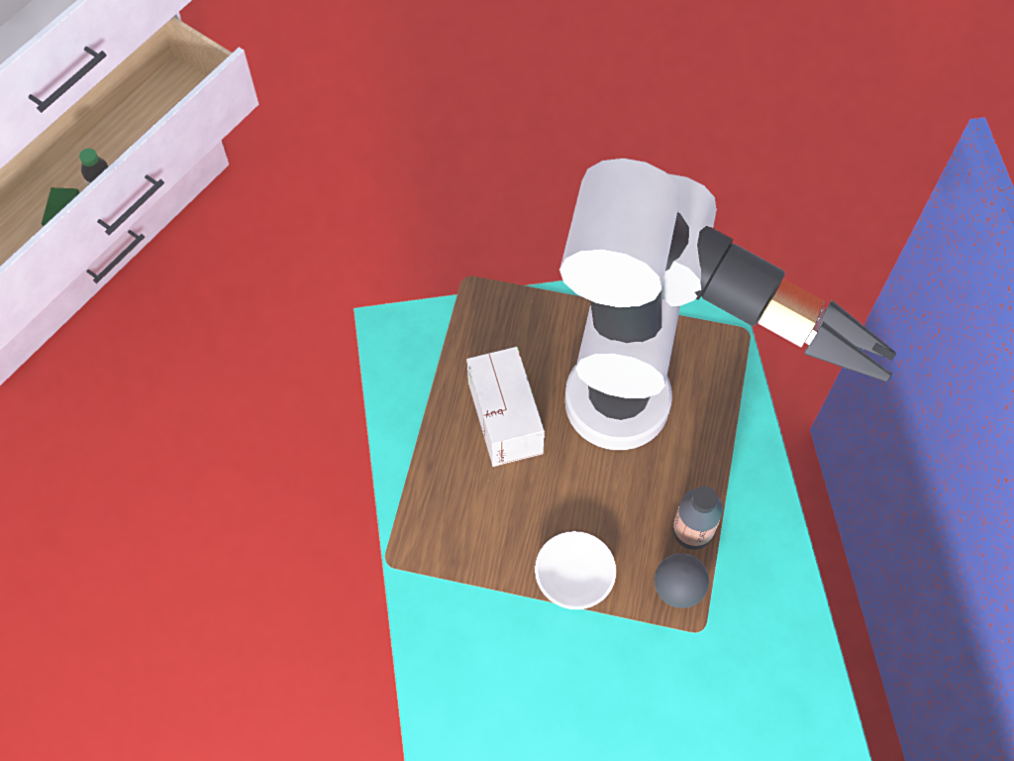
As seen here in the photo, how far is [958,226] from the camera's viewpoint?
5.474 feet

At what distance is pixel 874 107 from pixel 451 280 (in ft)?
3.432

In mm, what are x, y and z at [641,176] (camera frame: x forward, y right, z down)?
(1295, 139, -211)

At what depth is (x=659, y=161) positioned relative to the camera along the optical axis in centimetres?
273.5

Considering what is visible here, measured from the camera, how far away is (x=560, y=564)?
1575mm

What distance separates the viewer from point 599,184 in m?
1.302

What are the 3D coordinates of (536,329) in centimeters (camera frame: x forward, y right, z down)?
(173.3, 4.1, -7.1)

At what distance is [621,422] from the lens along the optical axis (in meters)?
1.630

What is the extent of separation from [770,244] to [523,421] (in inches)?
48.28

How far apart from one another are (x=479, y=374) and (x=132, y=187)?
3.027 ft

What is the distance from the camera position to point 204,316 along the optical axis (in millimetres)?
2560

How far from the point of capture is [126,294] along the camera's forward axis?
258.4 cm

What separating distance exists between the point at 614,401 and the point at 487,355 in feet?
0.585

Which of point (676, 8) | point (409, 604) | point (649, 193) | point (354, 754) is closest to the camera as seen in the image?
point (649, 193)

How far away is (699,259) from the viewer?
1433 mm

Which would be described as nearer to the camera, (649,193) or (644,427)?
(649,193)

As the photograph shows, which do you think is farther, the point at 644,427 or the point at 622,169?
the point at 644,427
